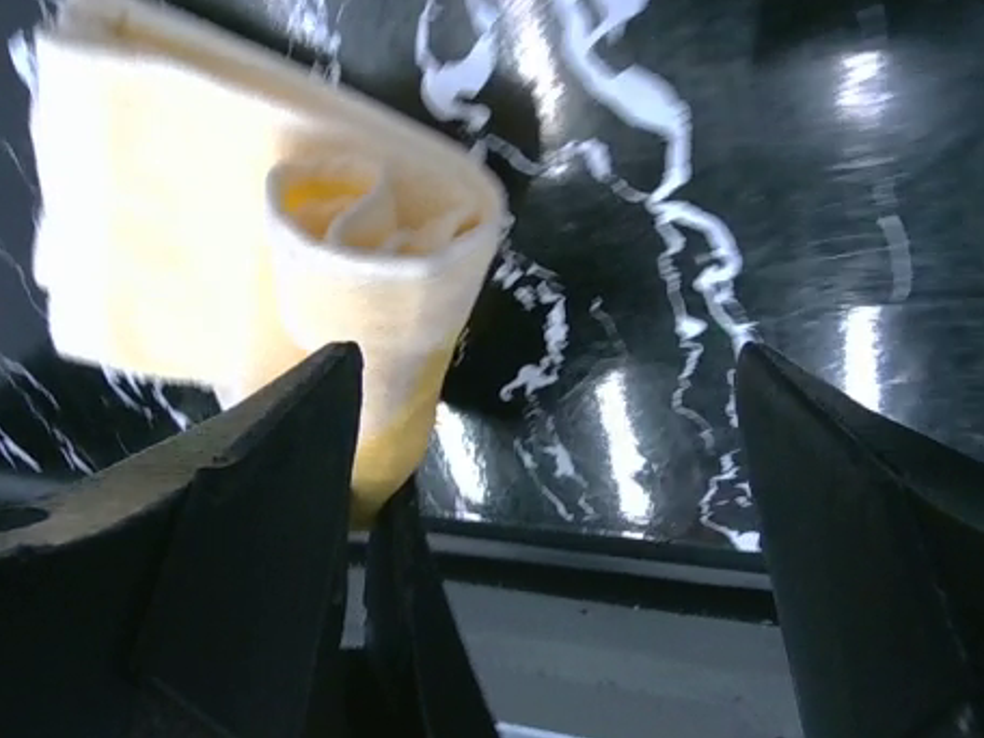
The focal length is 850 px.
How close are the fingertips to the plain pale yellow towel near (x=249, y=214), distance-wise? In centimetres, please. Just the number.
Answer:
12.4
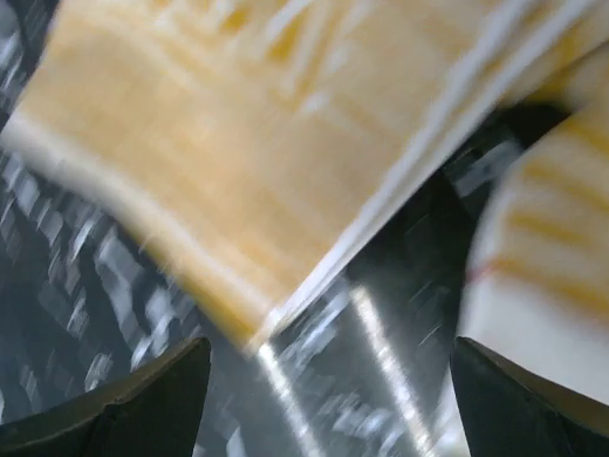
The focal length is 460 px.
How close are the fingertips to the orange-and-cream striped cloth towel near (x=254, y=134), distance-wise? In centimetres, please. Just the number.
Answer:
10.0
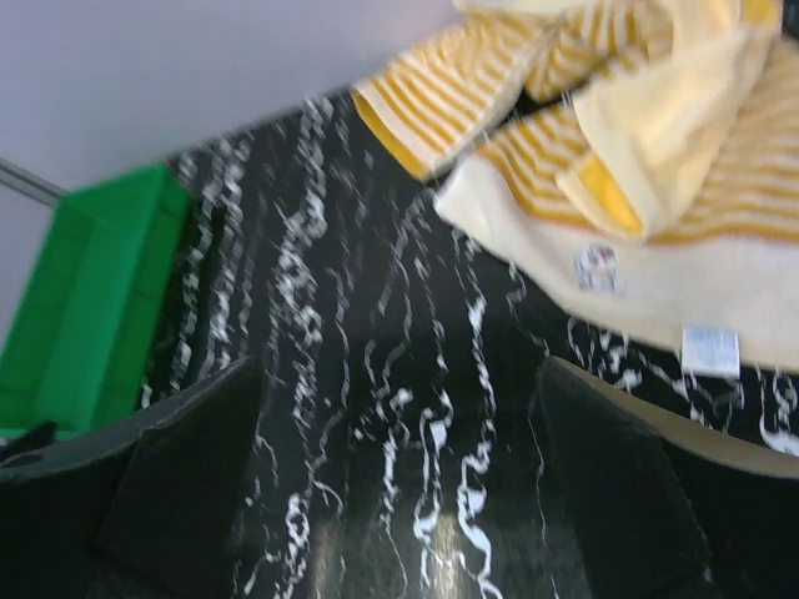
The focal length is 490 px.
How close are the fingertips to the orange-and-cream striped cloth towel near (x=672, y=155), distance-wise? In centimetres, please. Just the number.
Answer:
34.2
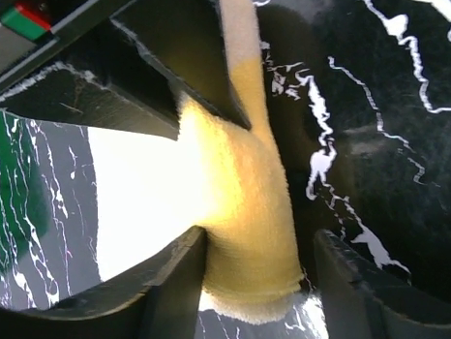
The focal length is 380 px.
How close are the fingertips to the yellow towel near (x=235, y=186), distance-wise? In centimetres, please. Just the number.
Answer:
3.0
